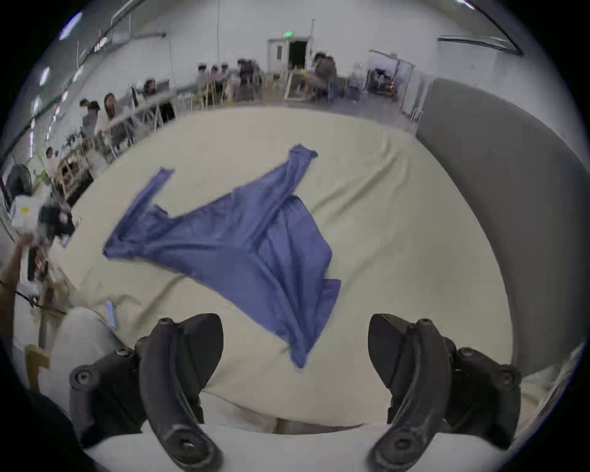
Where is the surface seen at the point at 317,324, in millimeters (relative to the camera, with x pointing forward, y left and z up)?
(271, -38, -149)

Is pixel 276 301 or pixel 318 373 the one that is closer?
pixel 318 373

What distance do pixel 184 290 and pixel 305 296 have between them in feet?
0.81

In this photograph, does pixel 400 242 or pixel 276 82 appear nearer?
pixel 400 242

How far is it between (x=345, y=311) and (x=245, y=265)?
207 millimetres

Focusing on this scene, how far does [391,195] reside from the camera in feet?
1.56

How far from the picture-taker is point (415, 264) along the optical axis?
12.90 inches

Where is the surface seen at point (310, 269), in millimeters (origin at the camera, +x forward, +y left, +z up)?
(336, -30, -65)

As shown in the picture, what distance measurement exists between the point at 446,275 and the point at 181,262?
2.018 ft

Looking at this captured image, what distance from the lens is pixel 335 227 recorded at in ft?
1.29

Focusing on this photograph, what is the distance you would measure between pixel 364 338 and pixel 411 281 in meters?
0.16

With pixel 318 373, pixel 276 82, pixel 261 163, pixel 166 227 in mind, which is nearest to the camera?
pixel 318 373

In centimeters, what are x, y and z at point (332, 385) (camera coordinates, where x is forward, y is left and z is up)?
(20.4, -5.8, -23.4)

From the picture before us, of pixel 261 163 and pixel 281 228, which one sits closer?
pixel 281 228

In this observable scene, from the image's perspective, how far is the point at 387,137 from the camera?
0.84 metres

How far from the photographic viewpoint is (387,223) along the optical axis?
0.40 meters

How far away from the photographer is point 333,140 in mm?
732

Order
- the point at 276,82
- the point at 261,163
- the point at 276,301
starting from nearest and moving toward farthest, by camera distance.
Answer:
the point at 276,301 → the point at 261,163 → the point at 276,82

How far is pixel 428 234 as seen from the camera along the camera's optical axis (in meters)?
0.38

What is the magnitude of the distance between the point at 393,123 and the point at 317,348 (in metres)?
4.69

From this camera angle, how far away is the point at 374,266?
331 millimetres

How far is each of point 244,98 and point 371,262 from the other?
4901mm

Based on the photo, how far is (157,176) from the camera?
22.80 inches
